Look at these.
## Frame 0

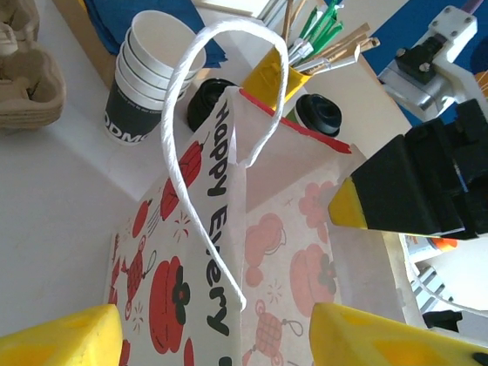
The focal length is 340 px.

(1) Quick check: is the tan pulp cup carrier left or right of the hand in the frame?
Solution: left
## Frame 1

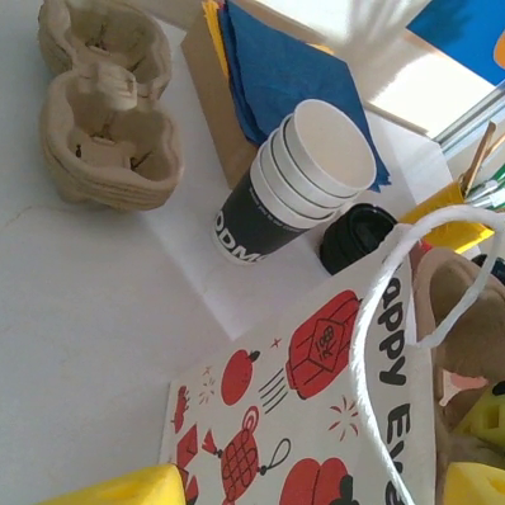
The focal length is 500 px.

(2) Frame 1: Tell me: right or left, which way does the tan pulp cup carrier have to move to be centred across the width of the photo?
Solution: right
